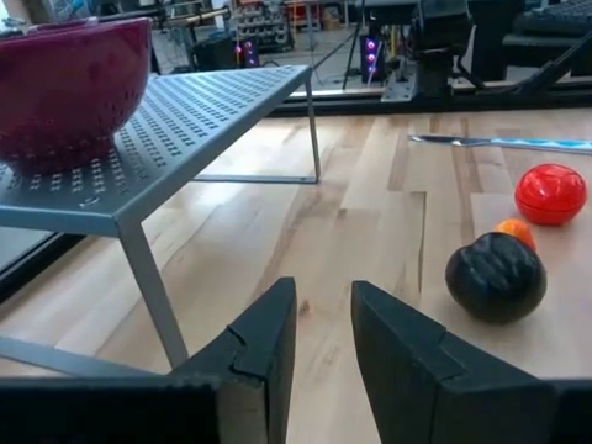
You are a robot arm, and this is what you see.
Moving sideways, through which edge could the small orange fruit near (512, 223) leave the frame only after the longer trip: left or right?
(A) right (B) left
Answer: (B)
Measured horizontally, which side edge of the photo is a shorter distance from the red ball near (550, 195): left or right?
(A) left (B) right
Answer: (B)
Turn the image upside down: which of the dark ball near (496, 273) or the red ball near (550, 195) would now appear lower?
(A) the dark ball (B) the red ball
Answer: (B)
